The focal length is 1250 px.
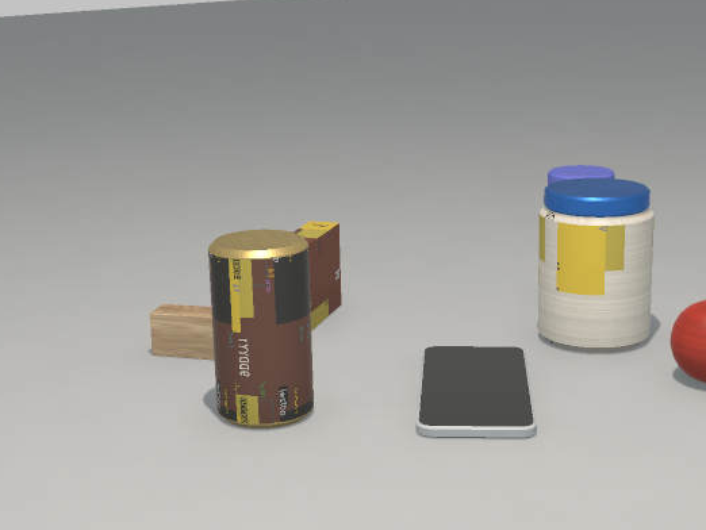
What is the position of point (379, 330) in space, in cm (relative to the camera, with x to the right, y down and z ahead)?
(2.2, 5.4, 102.2)

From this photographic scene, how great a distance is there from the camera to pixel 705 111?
7.004 ft

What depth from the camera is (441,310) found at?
1072 millimetres

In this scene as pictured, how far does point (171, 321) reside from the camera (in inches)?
37.89

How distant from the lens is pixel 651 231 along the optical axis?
0.949m

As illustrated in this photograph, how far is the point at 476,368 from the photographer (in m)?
0.905

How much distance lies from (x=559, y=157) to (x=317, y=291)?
0.810m

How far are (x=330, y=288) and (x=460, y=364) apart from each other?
18.5cm

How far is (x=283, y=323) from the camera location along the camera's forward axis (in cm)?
80.8

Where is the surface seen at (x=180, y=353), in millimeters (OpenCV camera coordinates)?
(-134, 69, 968)

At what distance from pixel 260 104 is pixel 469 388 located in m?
1.581

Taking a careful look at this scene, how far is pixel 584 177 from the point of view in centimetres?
103.2

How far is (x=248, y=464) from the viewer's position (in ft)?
2.532

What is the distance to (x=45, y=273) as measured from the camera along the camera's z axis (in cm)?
122.1

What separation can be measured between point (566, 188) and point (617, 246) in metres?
0.064

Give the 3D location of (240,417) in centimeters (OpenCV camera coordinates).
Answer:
(-7.5, 10.1, 82.4)

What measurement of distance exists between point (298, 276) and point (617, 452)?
22.9 cm
